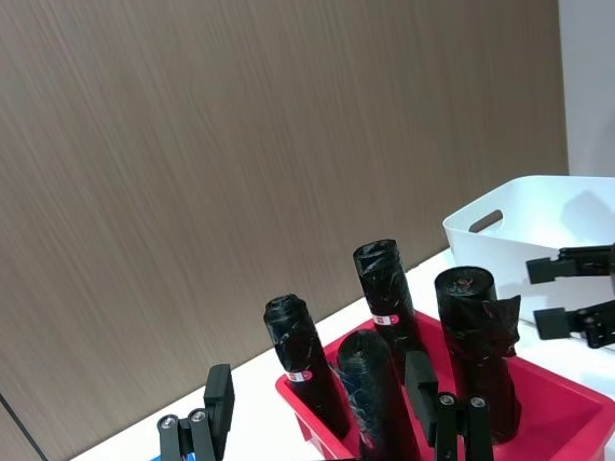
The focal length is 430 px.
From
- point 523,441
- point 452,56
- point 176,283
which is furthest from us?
point 452,56

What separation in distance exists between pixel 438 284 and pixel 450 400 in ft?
0.649

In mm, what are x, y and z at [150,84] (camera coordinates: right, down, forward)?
(-185, -171, 496)

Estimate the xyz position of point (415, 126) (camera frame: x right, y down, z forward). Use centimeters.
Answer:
(17.1, -16.3, 67.3)

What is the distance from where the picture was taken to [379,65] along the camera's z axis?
0.623 metres

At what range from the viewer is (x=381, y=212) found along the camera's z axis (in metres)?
0.675

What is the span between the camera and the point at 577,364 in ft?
1.446

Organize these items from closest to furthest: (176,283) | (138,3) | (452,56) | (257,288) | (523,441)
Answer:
(523,441), (138,3), (176,283), (257,288), (452,56)

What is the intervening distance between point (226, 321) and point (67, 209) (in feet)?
0.811

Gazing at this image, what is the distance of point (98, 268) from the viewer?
50.7 centimetres

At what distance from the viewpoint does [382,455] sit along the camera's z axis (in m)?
0.309

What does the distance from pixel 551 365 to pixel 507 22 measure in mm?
564

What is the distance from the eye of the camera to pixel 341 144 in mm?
620

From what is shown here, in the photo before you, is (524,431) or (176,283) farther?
(176,283)

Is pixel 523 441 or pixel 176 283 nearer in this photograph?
pixel 523 441

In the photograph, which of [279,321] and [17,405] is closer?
[279,321]

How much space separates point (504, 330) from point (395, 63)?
1.478 feet

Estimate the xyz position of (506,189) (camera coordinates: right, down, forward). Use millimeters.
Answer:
(297, -61, 635)

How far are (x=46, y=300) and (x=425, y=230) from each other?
1.849 feet

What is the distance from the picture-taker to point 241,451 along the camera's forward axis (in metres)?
0.467

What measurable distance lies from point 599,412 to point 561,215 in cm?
38.1

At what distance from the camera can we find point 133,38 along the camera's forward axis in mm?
479

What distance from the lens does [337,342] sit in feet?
1.567
